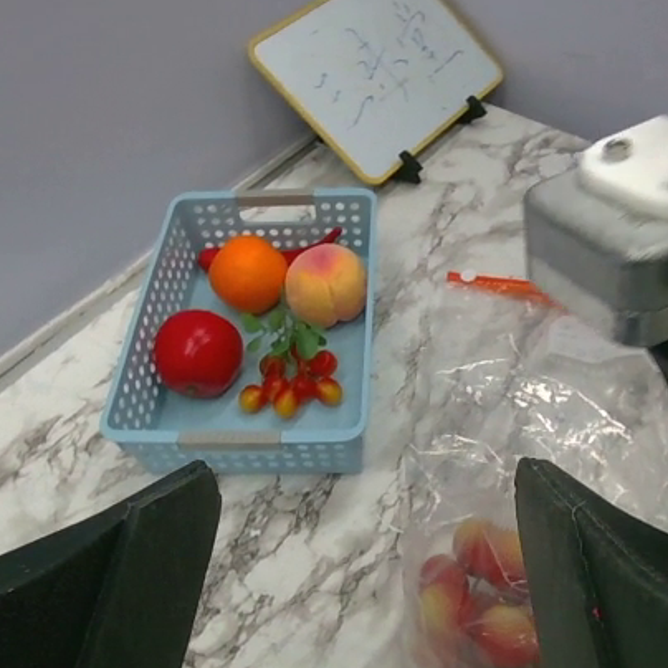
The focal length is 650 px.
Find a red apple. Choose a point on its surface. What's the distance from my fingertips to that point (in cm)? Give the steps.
Where the fingertips would meet: pixel (364, 474), depth: about 14.9 cm
Red apple: pixel (506, 634), depth: about 39.0 cm
Forward = object depth - fingertip depth = 39.0 - 14.9 = 24.1 cm
Right of the fingertips: about 7.4 cm
Down from the fingertips: about 12.6 cm
Total distance = sqrt(forward^2 + right^2 + down^2) = sqrt(24.1^2 + 7.4^2 + 12.6^2) = 28.2 cm
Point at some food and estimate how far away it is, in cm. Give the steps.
Position in the image: (197, 353)
Edges: (154, 339), (241, 368)
Size in pixels = sqrt((241 - 154)^2 + (368 - 339)^2) = 92 px
True size: about 7.8 cm
Distance from the camera = focal length * true size / size in pixels = 650 * 7.8 / 92 = 55.1 cm
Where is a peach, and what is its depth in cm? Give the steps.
Position in the image: (326, 286)
Edges: (325, 243), (325, 328)
Size in pixels = 328 - 243 = 85 px
True size: about 8.0 cm
Distance from the camera = focal length * true size / size in pixels = 650 * 8.0 / 85 = 61.2 cm
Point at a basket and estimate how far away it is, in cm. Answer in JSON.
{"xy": [237, 442], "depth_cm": 49.2}
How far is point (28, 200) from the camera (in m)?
0.60
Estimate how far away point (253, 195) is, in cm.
65.6
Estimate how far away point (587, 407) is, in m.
0.60
